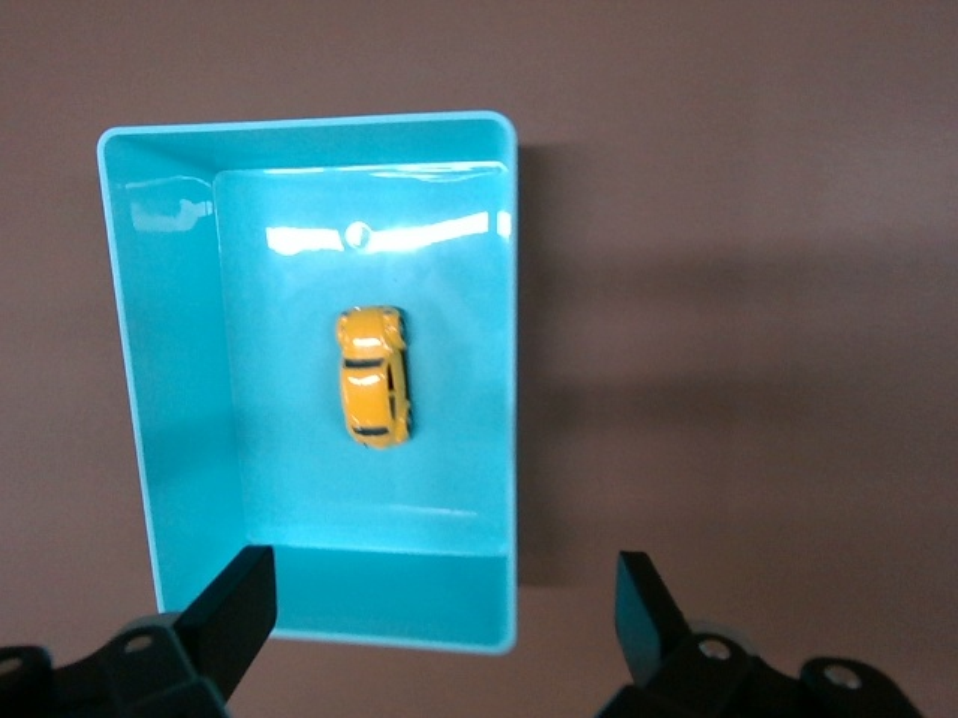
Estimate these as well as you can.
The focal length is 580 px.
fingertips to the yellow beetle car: 26.5cm.
